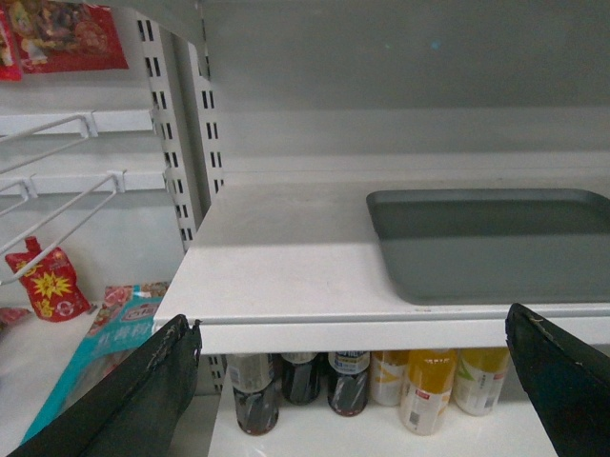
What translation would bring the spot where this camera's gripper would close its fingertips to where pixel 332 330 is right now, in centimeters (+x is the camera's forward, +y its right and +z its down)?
(26.5, 1.1, 6.9)

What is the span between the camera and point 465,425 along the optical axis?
0.585 m

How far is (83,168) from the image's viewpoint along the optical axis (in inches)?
25.15

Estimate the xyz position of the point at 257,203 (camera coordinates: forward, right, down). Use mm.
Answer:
(607, -84, -50)

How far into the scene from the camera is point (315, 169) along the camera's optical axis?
25.99 inches

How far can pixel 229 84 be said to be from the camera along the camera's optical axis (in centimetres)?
59.3

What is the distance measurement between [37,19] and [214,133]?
26.2 cm

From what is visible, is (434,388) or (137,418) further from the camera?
(434,388)

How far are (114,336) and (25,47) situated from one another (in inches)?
17.57

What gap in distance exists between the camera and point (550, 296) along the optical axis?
0.376m

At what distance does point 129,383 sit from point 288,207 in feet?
1.713

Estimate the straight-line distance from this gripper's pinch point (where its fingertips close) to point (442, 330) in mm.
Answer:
299

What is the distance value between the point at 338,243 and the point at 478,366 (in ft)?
0.916

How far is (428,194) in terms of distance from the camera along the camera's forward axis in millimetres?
583

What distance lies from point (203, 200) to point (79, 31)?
30.6 centimetres

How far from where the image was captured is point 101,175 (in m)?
0.643

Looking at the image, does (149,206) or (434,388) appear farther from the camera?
(149,206)

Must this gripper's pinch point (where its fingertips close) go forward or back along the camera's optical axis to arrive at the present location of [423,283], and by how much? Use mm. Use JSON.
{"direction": "forward", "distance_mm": 303}

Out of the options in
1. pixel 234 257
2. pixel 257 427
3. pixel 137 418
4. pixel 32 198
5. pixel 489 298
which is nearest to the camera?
pixel 137 418

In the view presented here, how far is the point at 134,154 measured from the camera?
25.04 inches

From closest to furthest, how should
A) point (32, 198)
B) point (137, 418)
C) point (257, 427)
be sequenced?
point (137, 418) → point (257, 427) → point (32, 198)

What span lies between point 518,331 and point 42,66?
0.667 metres

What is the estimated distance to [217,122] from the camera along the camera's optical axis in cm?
62.1

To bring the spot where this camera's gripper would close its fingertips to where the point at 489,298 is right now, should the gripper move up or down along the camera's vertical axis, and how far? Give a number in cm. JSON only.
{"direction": "down", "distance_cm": 4.1}

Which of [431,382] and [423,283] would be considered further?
[431,382]

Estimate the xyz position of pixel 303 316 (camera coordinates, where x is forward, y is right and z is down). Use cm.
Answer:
(37.4, -0.8, 8.0)

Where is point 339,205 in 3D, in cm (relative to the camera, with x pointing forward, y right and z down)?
(59.1, 4.4, -4.6)
